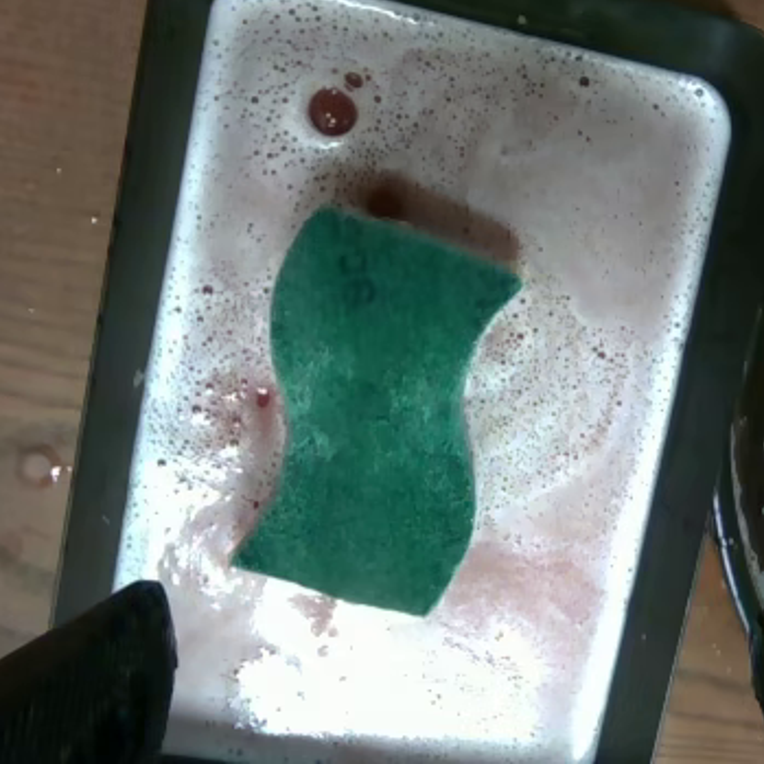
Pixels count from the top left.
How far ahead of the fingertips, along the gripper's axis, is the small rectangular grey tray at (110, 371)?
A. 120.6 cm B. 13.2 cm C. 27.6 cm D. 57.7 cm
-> B
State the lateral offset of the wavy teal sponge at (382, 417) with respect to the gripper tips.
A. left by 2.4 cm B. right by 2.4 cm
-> A
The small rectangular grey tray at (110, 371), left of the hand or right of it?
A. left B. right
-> A
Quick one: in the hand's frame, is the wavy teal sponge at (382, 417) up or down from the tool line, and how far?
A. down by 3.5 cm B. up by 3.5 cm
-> A
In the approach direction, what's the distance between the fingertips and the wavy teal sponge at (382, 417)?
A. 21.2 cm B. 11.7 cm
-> B
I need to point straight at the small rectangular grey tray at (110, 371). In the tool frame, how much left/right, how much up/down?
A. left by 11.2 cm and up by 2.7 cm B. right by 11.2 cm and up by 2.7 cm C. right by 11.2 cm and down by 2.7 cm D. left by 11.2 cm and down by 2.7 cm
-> D
